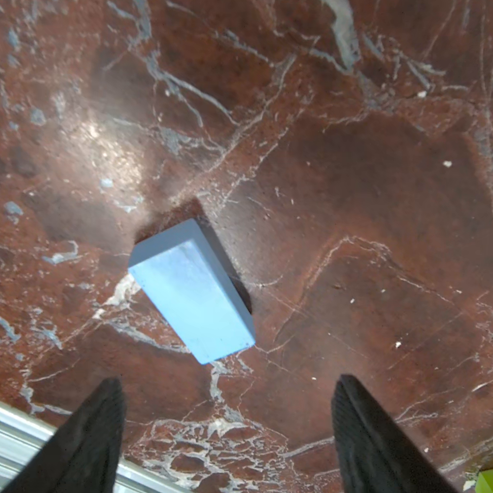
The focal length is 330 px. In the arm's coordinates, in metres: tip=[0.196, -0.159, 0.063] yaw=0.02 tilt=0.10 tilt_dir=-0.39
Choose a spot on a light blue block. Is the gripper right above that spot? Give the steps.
Light blue block: at (193, 291)
Where the gripper would land: (220, 289)
Error right in the picture: about -0.011 m
Error up in the picture: about 0.000 m
Picture right, in the arm's axes = (cos(yaw), sin(yaw)) = (cos(0.02), sin(0.02)) = (1.000, 0.020)
Picture up, in the arm's axes = (-sin(yaw), cos(yaw)) = (-0.020, 1.000)
Move = error right * picture right + error up * picture up = -0.011 * (1.000, 0.020) + 0.000 * (-0.020, 1.000) = (-0.011, 0.000) m
New position = tip + move = (0.196, -0.159) + (-0.011, 0.000) = (0.185, -0.159) m
Distance to move = sqrt((-0.011)^2 + 0.000^2) = 0.011 m
Lined up (within 0.02 m)? 0.011 < 0.02, so yes
